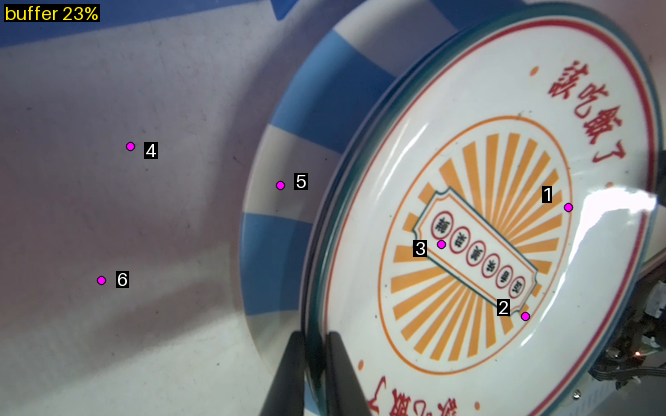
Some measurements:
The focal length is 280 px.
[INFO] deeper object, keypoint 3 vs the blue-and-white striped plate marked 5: Keypoint 3
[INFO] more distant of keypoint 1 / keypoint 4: Keypoint 1
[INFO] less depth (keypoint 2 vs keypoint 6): Keypoint 6
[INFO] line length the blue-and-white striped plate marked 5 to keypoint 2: 160 millimetres
